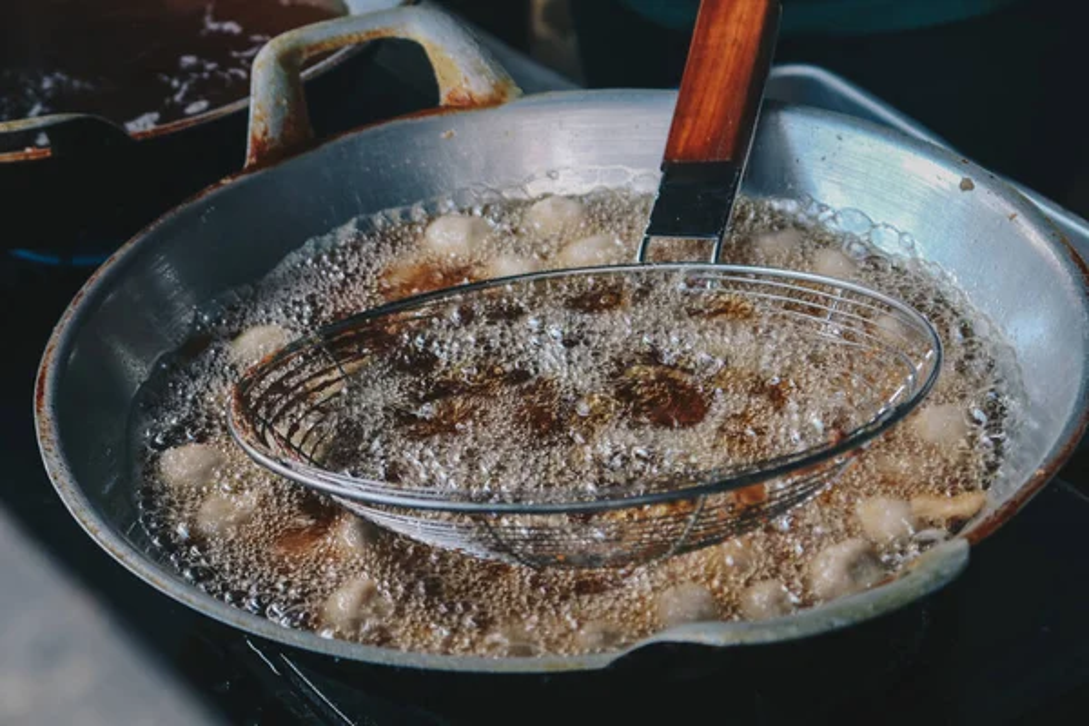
(1) So how far away from us is the surface at [1080, 519] in this picture in inches?
Solution: 22.6
(2) Could you estimate how far the skimmer mesh basket is from the camera in inches?
Solution: 23.7
(3) So how far is the surface at [788, 247] from the skimmer mesh basket at [618, 362] in inches?
Solution: 3.7
